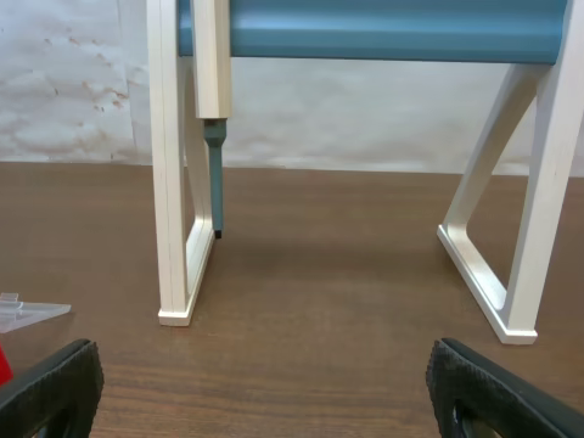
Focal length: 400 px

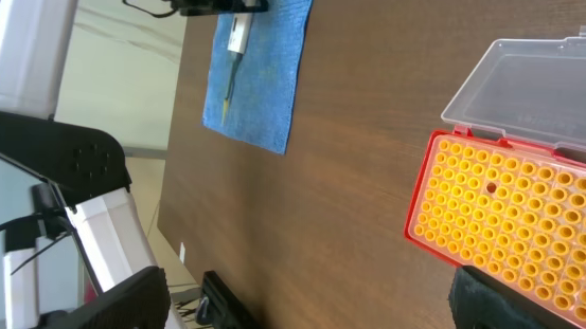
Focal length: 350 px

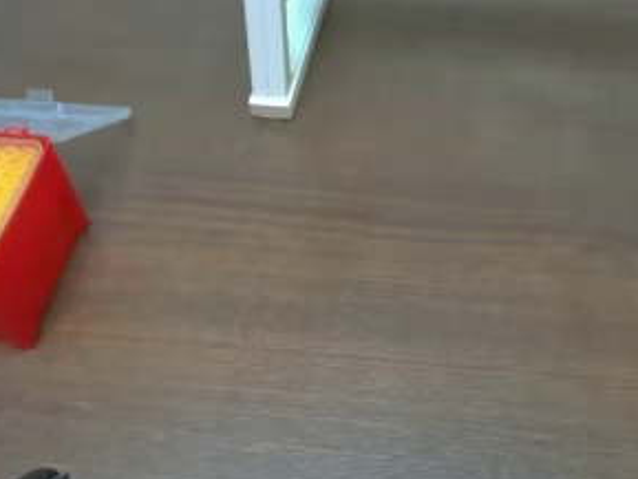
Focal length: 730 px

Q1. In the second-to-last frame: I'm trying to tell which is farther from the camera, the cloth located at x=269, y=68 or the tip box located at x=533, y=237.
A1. The cloth.

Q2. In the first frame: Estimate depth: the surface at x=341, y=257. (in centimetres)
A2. 43 cm.

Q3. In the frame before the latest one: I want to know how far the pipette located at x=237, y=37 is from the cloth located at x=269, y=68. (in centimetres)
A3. 10 cm.

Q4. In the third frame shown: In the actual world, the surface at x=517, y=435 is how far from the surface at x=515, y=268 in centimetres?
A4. 9 cm.

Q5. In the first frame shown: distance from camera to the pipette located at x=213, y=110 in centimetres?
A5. 25 cm.

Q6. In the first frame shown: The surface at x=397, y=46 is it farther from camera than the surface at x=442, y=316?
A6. No.

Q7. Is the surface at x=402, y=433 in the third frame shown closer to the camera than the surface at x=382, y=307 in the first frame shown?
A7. Yes.

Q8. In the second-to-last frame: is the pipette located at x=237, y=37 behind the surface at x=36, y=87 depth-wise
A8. Yes.

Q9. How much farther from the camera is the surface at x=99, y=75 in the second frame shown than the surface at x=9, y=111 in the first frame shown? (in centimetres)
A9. 91 cm.

